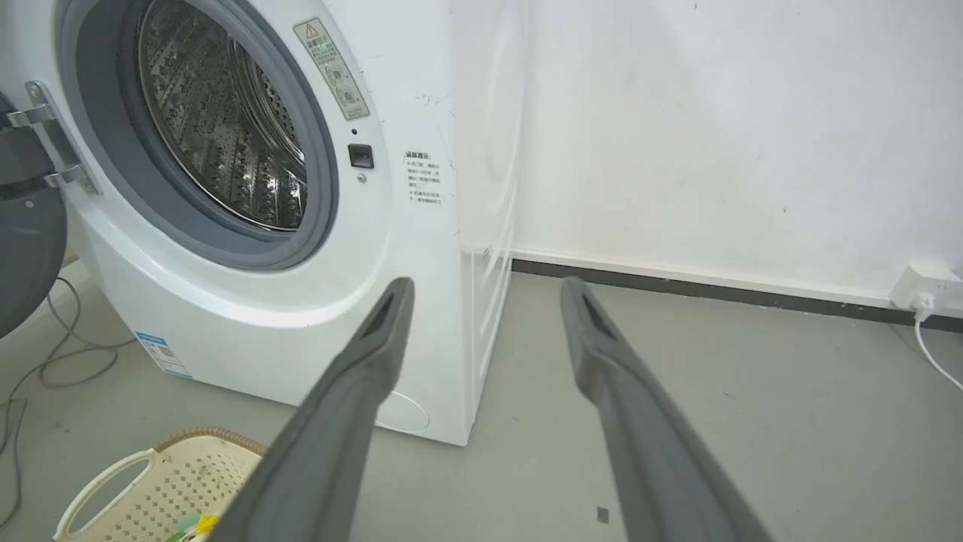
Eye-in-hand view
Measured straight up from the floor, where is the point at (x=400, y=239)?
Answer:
41.0 cm
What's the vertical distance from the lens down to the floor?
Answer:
60.7 cm
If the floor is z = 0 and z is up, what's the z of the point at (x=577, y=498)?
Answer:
0.0 cm
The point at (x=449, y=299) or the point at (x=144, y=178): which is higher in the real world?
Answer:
the point at (x=144, y=178)
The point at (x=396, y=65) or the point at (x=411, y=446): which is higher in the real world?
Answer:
the point at (x=396, y=65)
